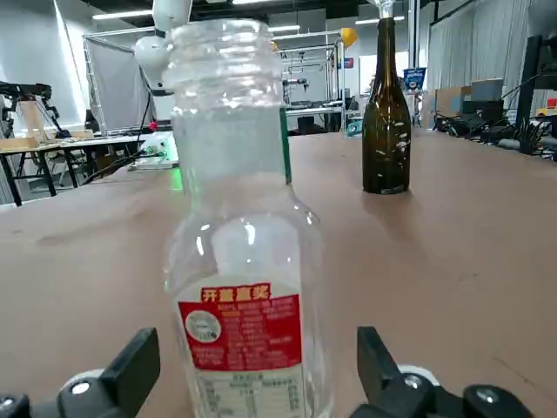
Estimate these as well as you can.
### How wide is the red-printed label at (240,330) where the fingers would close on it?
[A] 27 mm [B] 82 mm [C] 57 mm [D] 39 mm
D

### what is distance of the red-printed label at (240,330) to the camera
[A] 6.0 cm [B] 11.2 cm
B

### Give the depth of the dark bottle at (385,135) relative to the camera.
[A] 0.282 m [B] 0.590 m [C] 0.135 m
B

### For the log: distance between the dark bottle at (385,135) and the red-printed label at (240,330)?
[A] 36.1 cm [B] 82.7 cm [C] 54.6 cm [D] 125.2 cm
C

